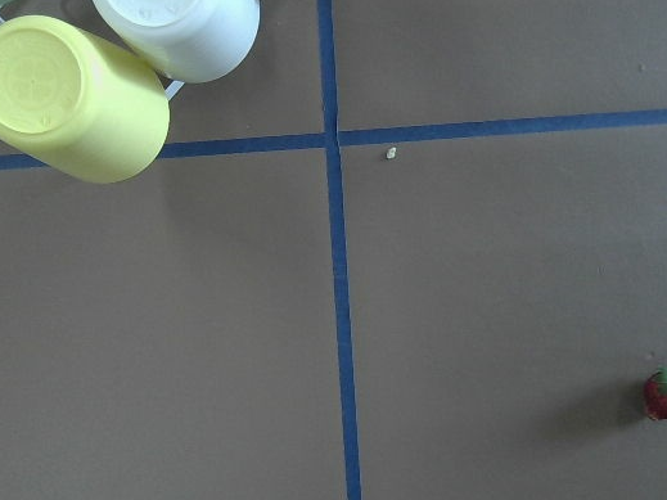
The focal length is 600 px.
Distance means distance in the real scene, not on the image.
Query: Let me check the distance from the spot at pixel <567, 291> to the spot at pixel <0, 152>.
Result: 39.7 centimetres or so.
Query: Let me know the depth of the spot at pixel <567, 291>.
Result: Looks like 40.8 centimetres.
Query: How far is the spot at pixel <609, 250> from the spot at pixel <238, 355>?
Result: 26.0 centimetres or so.
Query: what is distance of the spot at pixel <609, 250> to the camera
Result: Roughly 40.7 centimetres.
Query: Let me check the distance from the spot at pixel <598, 108> to the spot at pixel <129, 480>.
Result: It comes to 40.8 centimetres.
Query: Less than 20 centimetres between the lens and the spot at pixel <598, 108>?
Result: no
Query: Does the spot at pixel <629, 350> sit beyond the 90 centimetres mark from the camera?
Result: no
Query: What's the z-distance of the spot at pixel <0, 152> from the camera?
Result: Approximately 40.3 centimetres.
